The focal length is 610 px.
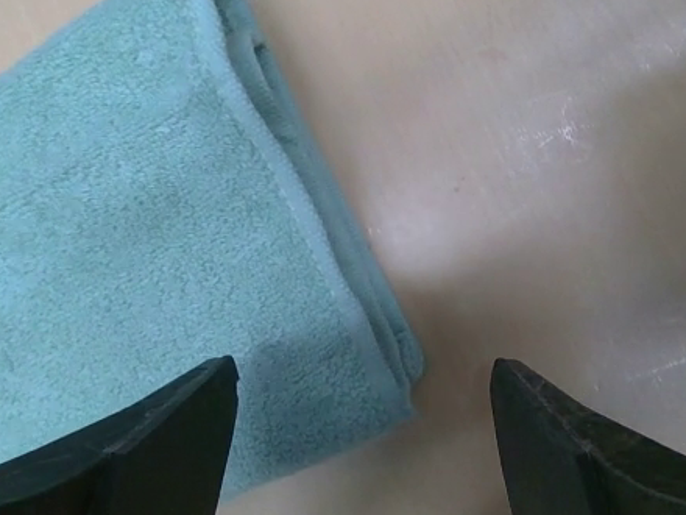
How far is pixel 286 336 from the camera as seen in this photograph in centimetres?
16.3

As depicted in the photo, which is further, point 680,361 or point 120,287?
point 120,287

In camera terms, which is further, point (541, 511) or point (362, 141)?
point (362, 141)

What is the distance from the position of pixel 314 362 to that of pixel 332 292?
19 millimetres

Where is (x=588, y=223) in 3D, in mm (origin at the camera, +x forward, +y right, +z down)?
(154, 63, -9)

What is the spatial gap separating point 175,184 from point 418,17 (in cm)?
7.8

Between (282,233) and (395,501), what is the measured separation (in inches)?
3.25

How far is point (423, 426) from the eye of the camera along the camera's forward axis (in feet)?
0.551

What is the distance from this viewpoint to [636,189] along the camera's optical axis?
0.493 feet

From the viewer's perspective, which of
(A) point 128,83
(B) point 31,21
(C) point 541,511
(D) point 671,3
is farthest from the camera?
(B) point 31,21

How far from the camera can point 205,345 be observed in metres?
0.172

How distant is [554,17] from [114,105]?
11.7 centimetres

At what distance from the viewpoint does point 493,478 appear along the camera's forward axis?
16.3 centimetres

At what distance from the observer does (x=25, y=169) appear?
6.98 inches

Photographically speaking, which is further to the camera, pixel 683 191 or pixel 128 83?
pixel 128 83

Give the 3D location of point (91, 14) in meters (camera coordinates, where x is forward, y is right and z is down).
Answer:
(0.171, -0.066, -0.064)

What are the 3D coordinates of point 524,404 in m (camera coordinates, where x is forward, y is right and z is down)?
(0.108, 0.033, 0.027)

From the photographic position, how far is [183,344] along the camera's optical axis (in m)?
0.174

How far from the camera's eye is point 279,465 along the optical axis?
162 mm

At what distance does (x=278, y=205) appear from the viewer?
0.159 m

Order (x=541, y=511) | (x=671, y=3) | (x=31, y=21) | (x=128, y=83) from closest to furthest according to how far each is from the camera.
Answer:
(x=541, y=511) < (x=671, y=3) < (x=128, y=83) < (x=31, y=21)

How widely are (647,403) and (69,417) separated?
0.166m

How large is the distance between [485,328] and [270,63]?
0.298 ft
